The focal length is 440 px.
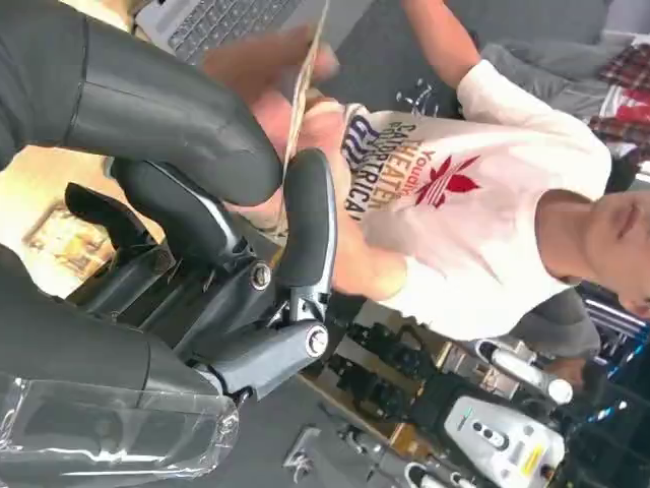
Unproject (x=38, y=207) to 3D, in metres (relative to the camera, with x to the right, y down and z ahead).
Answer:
(-0.292, -0.037, 0.424)

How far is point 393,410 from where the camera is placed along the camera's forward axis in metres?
1.76

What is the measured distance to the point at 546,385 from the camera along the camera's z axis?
168.8cm

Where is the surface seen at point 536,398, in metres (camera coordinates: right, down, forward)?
(0.792, 0.580, 1.705)

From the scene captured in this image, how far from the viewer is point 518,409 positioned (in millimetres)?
1658

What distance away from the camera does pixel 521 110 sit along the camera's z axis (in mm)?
751

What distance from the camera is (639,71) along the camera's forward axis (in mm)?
2196

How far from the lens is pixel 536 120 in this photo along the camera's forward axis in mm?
734

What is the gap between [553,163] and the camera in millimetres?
677

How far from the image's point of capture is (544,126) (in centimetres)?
72.2

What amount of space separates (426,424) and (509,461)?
0.992 ft

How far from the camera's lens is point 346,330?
7.380 feet

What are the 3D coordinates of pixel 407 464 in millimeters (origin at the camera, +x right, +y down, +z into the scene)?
(310, 832, 1676)
